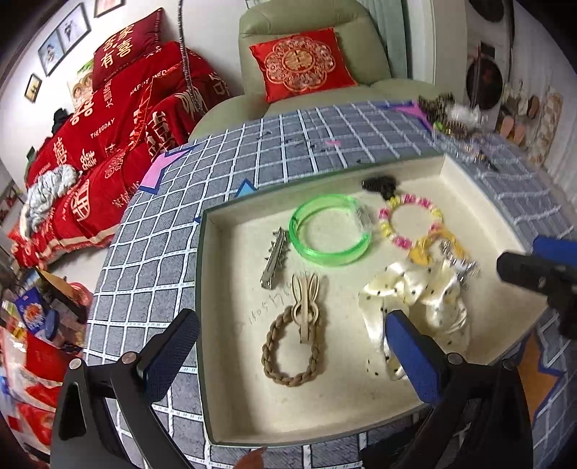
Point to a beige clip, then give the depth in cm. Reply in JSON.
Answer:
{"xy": [307, 303], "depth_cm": 16.2}

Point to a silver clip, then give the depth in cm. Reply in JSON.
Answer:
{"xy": [273, 258], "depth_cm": 19.3}

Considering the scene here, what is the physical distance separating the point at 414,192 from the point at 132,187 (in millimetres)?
1140

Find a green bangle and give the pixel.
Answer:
(330, 231)

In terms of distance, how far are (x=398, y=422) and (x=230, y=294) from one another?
0.567 feet

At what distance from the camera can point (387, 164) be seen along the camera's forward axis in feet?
0.690

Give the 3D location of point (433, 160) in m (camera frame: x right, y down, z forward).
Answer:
(0.168, -0.102, 0.209)

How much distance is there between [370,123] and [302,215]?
0.252 m

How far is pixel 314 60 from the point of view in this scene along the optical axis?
70.9 centimetres

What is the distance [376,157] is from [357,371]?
256 millimetres

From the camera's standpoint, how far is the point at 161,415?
131 millimetres

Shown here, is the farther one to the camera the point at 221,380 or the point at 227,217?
the point at 227,217

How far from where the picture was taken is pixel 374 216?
0.207 metres

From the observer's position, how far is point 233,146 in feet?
1.192

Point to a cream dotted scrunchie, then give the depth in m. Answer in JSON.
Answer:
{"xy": [422, 299], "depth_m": 0.111}

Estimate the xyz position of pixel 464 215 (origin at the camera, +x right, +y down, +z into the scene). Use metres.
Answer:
(0.190, -0.034, 0.187)

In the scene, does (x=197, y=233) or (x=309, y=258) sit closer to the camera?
(x=309, y=258)

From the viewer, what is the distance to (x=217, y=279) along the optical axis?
0.194m

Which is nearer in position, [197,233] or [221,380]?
[221,380]

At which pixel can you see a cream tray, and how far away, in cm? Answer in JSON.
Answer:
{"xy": [230, 397], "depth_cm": 13.5}

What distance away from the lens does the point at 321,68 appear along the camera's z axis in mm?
721

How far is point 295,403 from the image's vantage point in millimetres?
129

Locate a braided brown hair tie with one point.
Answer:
(292, 346)
